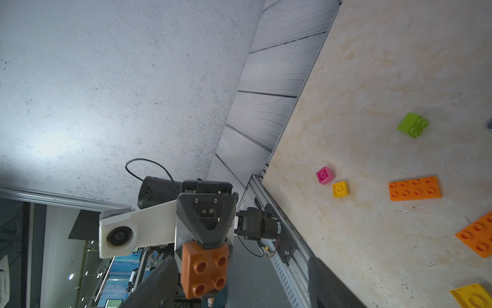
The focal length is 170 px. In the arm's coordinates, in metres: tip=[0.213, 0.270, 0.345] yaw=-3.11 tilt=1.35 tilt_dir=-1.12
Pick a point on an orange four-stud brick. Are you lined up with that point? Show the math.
Orange four-stud brick: at (202, 277)
Going straight down, the gripper lands at: (469, 285)
Offset right in the image ≈ -0.048 m
Offset up in the image ≈ -0.003 m
Image right, in the arm's axes = (cos(yaw), sin(yaw)) = (cos(-3.11), sin(-3.11)) = (-1.000, -0.032)
Image up, in the arm's axes = (-sin(yaw), cos(yaw)) = (0.032, -1.000)
Move = offset right · image right + offset up · image up = -0.048 · (-1.000, -0.032) + (-0.003) · (0.032, -1.000) = (0.048, 0.005) m
Goal = tip + move = (0.213, 0.270) + (0.048, 0.005) = (0.261, 0.275) m
Length of the move = √(0.048² + 0.005²) = 0.048 m
Lined up (within 0.02 m)? 0.048 ≥ 0.02, so no
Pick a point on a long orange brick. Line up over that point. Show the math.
Long orange brick: at (414, 187)
Going straight down, the gripper lands at: (469, 285)
Offset right in the image ≈ 0.007 m, after correcting for the viewing angle (in raw pixels, the point is left of the landing spot)
Offset up in the image ≈ 0.128 m
Image right, in the arm's axes = (cos(yaw), sin(yaw)) = (cos(-3.11), sin(-3.11)) = (-1.000, -0.032)
Image up, in the arm's axes = (-sin(yaw), cos(yaw)) = (0.032, -1.000)
Move = offset right · image right + offset up · image up = 0.007 · (-1.000, -0.032) + 0.128 · (0.032, -1.000) = (-0.003, -0.128) m
Goal = tip + move = (0.213, 0.270) + (-0.003, -0.128) = (0.210, 0.142) m
Length of the move = √((-0.003)² + (-0.128)²) = 0.128 m
Already lined up (within 0.02 m)? 0.128 ≥ 0.02, so no
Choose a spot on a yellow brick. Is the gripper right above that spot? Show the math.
Yellow brick: at (340, 190)
Going straight down, the gripper lands at: (469, 285)
Offset right in the image ≈ -0.115 m
Offset up in the image ≈ 0.180 m
Image right, in the arm's axes = (cos(yaw), sin(yaw)) = (cos(-3.11), sin(-3.11)) = (-1.000, -0.032)
Image up, in the arm's axes = (-sin(yaw), cos(yaw)) = (0.032, -1.000)
Move = offset right · image right + offset up · image up = -0.115 · (-1.000, -0.032) + 0.180 · (0.032, -1.000) = (0.121, -0.176) m
Goal = tip + move = (0.213, 0.270) + (0.121, -0.176) = (0.334, 0.094) m
Length of the move = √(0.121² + (-0.176)²) = 0.214 m
Lined up (within 0.02 m)? 0.214 ≥ 0.02, so no
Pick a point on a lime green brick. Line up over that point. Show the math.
Lime green brick: at (412, 124)
Going straight down, the gripper lands at: (469, 285)
Offset right in the image ≈ 0.055 m, after correcting for the viewing angle (in raw pixels, the point is left of the landing spot)
Offset up in the image ≈ 0.212 m
Image right, in the arm's axes = (cos(yaw), sin(yaw)) = (cos(-3.11), sin(-3.11)) = (-1.000, -0.032)
Image up, in the arm's axes = (-sin(yaw), cos(yaw)) = (0.032, -1.000)
Move = offset right · image right + offset up · image up = 0.055 · (-1.000, -0.032) + 0.212 · (0.032, -1.000) = (-0.048, -0.214) m
Goal = tip + move = (0.213, 0.270) + (-0.048, -0.214) = (0.165, 0.056) m
Length of the move = √((-0.048)² + (-0.214)²) = 0.219 m
Already lined up (within 0.02 m)? 0.219 ≥ 0.02, so no
